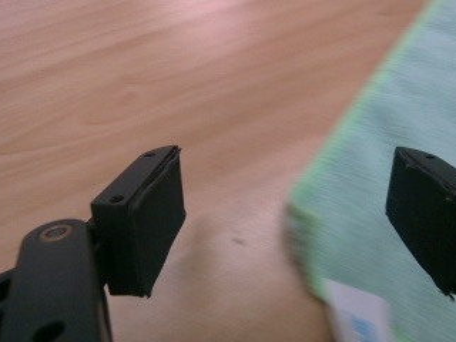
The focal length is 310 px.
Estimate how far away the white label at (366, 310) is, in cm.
12.0
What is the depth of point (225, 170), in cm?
13.9
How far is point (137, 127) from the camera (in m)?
0.148
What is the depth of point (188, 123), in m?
0.150
